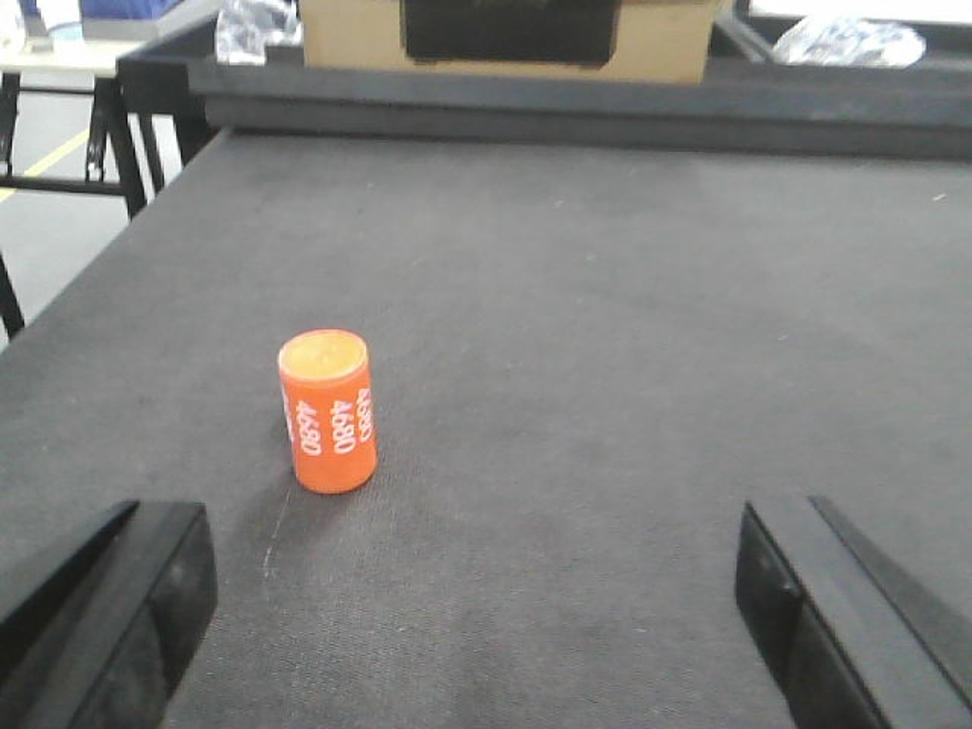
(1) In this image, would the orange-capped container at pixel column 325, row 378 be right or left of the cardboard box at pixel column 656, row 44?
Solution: left
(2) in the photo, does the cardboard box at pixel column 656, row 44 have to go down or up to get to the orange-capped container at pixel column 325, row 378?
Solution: down
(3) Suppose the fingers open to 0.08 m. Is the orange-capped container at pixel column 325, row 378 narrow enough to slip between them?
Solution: yes
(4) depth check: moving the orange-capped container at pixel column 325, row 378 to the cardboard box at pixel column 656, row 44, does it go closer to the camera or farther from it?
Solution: farther
